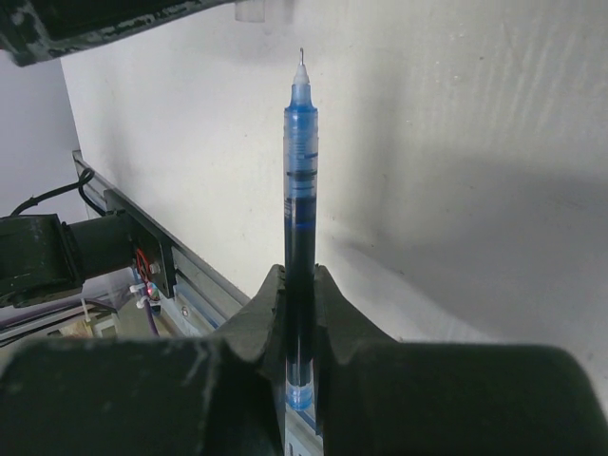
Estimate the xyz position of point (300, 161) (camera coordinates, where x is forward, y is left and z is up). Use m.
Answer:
(0.101, 0.001, 0.019)

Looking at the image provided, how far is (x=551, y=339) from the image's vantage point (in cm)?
10.4

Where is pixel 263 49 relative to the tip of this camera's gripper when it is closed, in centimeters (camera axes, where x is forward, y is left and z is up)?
(1.9, 1.8, 10.0)

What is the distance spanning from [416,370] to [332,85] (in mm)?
129

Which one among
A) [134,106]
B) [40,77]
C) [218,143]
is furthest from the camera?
[40,77]

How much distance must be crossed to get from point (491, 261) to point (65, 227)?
1.312 ft

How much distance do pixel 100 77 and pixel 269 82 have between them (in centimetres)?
30.9

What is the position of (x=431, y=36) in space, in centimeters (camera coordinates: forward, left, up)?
(10.8, -3.7, 5.7)

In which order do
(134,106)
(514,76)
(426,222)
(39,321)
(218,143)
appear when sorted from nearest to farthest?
(514,76) < (426,222) < (218,143) < (134,106) < (39,321)

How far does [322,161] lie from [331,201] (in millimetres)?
18

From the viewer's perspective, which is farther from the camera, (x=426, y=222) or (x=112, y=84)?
(x=112, y=84)

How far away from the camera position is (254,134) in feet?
0.63

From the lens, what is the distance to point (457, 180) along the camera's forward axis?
11.3cm

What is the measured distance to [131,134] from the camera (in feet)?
1.15

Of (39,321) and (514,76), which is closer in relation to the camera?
(514,76)

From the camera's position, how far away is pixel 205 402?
3.6 cm

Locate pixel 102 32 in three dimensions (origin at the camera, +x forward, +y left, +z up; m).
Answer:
(0.099, 0.055, 0.053)

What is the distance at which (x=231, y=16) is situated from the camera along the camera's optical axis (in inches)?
7.11

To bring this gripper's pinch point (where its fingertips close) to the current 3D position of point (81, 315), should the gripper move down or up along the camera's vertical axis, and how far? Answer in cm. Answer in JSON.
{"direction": "down", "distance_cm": 14.7}

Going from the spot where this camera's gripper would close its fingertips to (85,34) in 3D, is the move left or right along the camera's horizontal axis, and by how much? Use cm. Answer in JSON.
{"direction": "left", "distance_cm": 5.6}

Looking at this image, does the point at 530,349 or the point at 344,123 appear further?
the point at 344,123

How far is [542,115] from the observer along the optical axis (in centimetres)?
9.2

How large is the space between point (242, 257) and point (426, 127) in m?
0.15

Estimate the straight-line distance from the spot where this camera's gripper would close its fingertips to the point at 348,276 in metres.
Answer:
0.03

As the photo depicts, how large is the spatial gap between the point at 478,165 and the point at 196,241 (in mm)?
232

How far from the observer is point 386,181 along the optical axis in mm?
134

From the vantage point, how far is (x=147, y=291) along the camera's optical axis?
0.44 m
